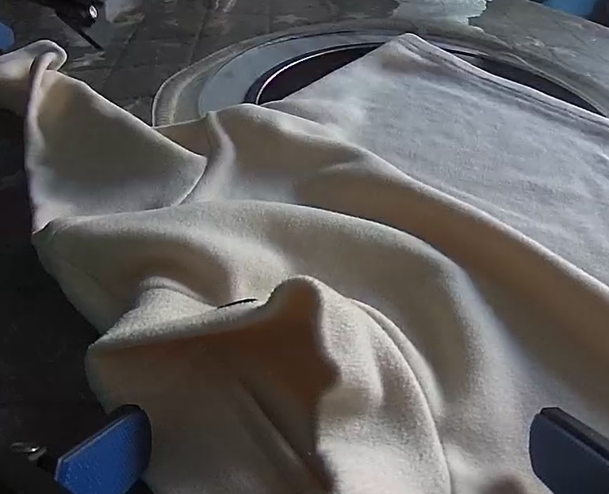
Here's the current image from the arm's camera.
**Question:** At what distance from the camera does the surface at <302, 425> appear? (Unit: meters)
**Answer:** 0.149 meters.

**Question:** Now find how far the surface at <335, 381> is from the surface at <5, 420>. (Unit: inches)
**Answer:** 4.0 inches.

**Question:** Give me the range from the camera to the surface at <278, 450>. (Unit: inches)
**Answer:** 5.7 inches.

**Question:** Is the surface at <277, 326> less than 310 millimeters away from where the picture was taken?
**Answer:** Yes.

